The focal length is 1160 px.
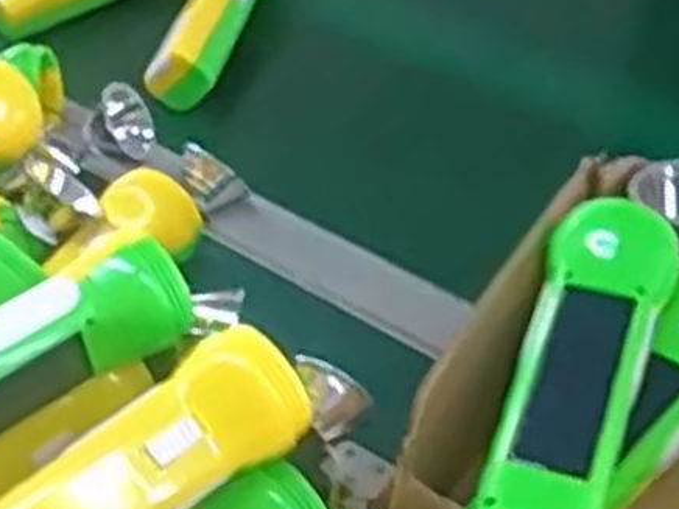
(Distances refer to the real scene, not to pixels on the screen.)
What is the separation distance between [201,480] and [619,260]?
0.19 m

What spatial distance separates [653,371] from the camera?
480mm

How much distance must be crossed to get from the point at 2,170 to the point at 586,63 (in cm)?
53.4

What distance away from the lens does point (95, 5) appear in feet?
2.56

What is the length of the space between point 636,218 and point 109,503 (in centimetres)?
25.0

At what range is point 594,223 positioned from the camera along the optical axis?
0.50 meters

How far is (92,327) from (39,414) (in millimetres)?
51

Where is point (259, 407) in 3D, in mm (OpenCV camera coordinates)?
(-30, 56, 426)

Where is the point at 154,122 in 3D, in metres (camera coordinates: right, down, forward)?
(-0.111, -0.079, 0.694)

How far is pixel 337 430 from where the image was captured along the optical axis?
0.48 meters

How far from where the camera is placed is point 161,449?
15.88 inches

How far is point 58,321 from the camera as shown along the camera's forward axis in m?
0.43

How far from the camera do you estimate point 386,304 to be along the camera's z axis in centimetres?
58.3

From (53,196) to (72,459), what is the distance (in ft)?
0.58

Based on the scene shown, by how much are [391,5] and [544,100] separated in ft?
0.53

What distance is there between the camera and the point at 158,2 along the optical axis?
31.77 inches

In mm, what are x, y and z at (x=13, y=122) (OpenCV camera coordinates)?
(-161, -65, 561)

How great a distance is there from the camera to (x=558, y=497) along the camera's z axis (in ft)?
1.32
